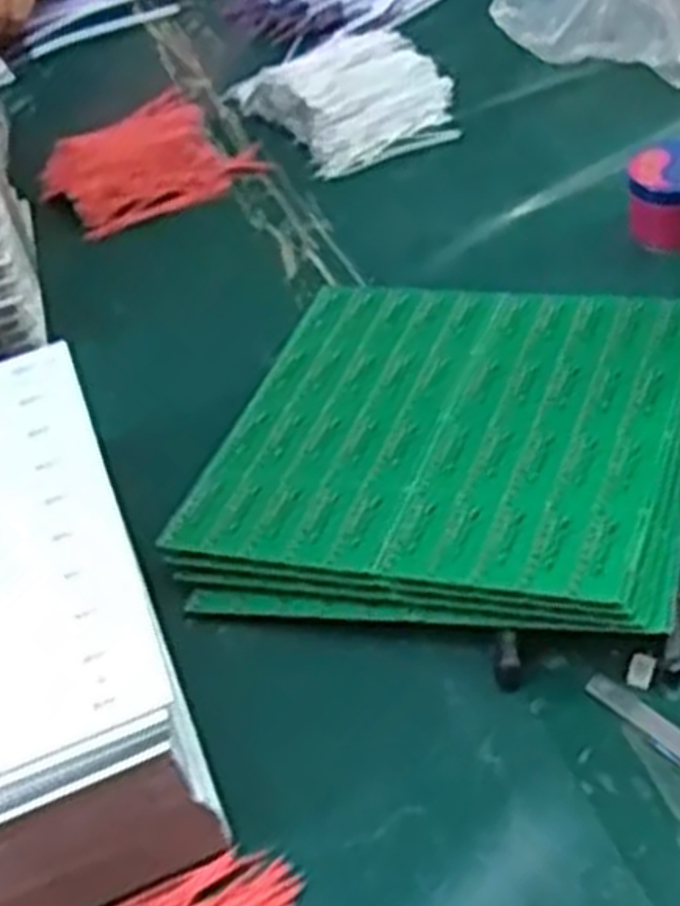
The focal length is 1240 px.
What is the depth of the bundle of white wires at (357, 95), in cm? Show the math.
Edge pixels: (248, 116), (431, 57)
True span ≈ 13.2 cm
Apparent span = √((431 - 248)² + (116 - 57)²) = 192 px
Depth = focal length · true span / apparent span = 1240 · 13.2 / 192 = 85.2 cm
